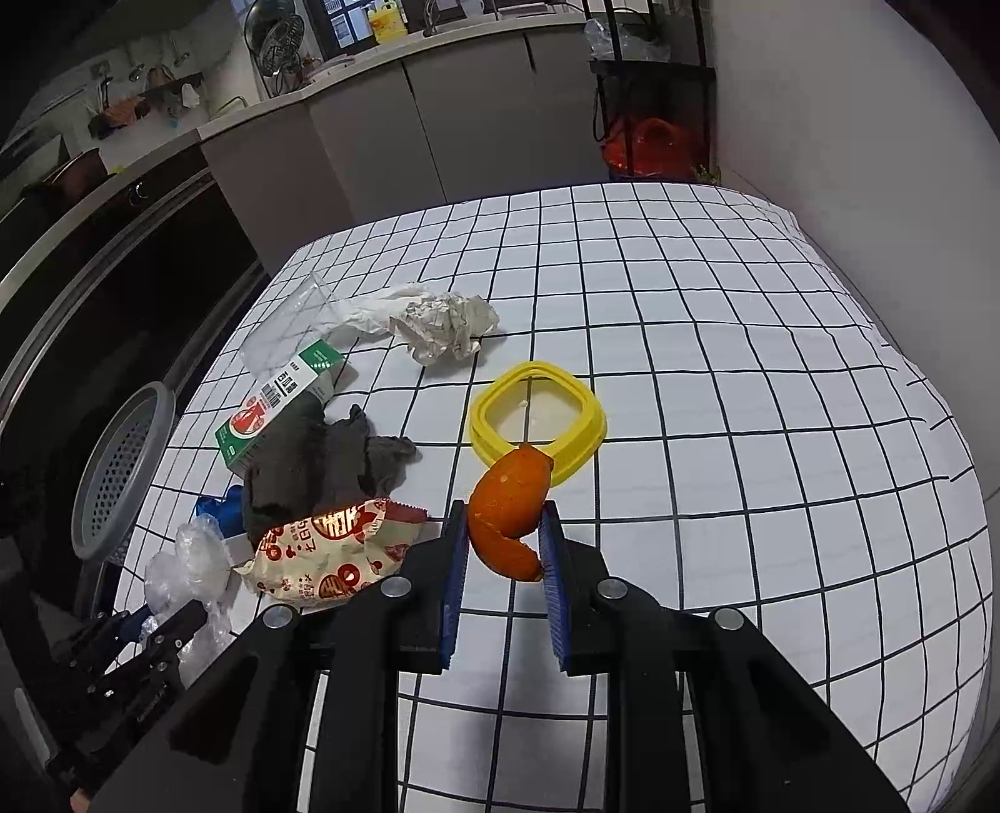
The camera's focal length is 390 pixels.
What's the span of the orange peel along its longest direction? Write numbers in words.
four centimetres
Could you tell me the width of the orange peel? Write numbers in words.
two centimetres
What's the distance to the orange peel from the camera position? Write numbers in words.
ten centimetres
